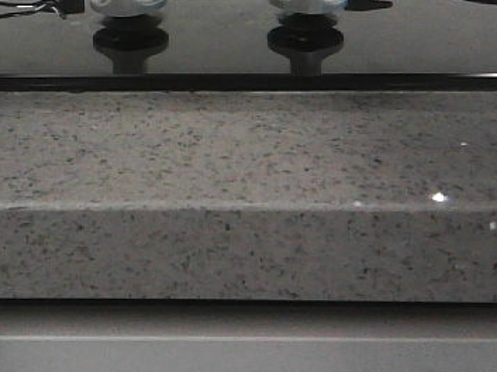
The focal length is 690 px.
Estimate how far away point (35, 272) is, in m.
0.242
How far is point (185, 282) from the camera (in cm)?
24.3
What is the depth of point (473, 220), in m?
0.231
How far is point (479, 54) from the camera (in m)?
0.852
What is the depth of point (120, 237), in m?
0.236
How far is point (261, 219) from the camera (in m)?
0.232
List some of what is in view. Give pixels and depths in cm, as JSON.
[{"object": "black glass gas cooktop", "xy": [423, 45], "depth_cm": 48.4}]
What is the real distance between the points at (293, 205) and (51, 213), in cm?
8.1
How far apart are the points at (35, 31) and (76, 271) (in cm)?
64.1
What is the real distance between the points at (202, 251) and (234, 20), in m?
0.619
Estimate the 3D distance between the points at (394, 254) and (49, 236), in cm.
11.8
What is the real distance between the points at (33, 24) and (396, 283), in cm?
67.8
